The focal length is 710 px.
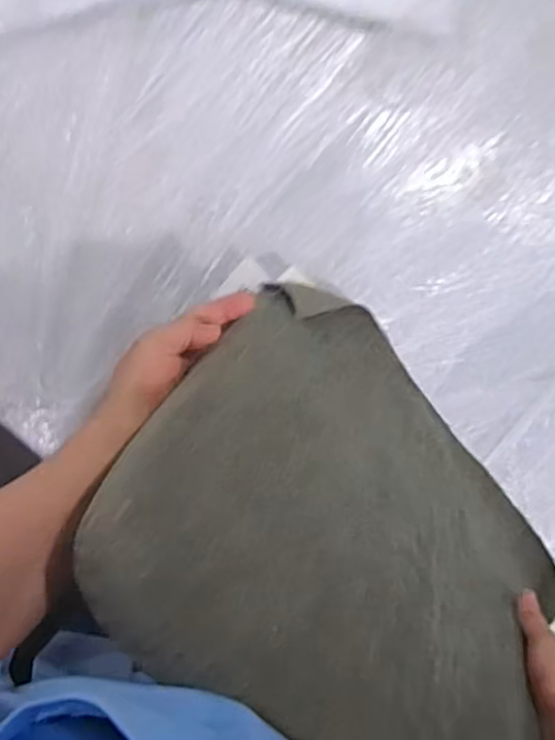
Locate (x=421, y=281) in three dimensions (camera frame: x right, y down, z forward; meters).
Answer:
(0.148, -0.090, 0.752)

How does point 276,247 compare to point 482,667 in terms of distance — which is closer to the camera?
point 482,667

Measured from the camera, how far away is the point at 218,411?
0.481 meters

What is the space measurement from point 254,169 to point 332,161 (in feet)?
0.262

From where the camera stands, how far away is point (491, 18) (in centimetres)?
75.7

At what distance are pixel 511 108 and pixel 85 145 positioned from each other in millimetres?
431

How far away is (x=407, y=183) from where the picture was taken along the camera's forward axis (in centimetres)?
74.7

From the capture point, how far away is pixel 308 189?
2.404ft

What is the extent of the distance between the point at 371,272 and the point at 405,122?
15.3cm

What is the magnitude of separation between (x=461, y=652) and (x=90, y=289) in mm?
471

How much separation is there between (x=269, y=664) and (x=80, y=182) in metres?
0.498

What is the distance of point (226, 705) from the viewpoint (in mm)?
345

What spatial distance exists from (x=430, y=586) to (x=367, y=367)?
21.8 cm

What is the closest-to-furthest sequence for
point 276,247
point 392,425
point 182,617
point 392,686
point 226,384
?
point 182,617 < point 392,686 < point 226,384 < point 392,425 < point 276,247

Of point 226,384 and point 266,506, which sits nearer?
point 266,506

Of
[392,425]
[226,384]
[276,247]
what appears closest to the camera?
[226,384]

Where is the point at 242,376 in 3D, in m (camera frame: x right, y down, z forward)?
(-0.026, 0.005, 0.529)

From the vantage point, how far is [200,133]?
2.336 ft

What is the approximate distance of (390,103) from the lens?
74.1cm

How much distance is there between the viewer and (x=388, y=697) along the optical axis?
43.1 centimetres

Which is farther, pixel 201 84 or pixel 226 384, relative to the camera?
pixel 201 84

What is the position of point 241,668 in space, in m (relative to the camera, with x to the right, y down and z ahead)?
(-0.019, 0.157, 0.363)

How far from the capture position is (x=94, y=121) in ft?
2.252
